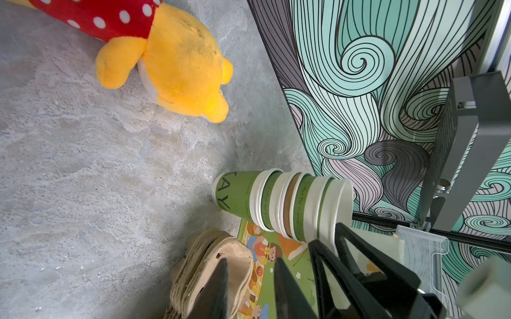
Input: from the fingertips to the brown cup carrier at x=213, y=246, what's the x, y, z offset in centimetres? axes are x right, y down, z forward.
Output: (-4.7, 4.8, 13.5)
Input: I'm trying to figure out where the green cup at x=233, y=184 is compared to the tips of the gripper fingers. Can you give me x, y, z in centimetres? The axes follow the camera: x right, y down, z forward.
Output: (-2.9, -2.0, 19.7)
